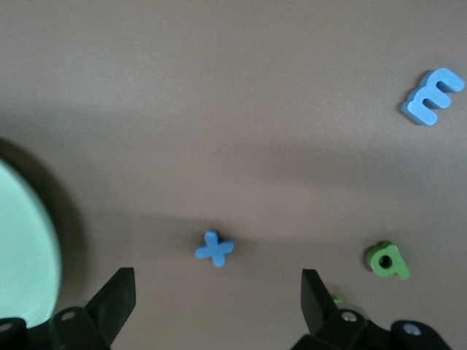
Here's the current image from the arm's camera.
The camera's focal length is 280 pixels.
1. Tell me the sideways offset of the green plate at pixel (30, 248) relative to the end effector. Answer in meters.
Left by 0.155 m.
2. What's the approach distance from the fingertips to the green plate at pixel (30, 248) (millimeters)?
60 mm.
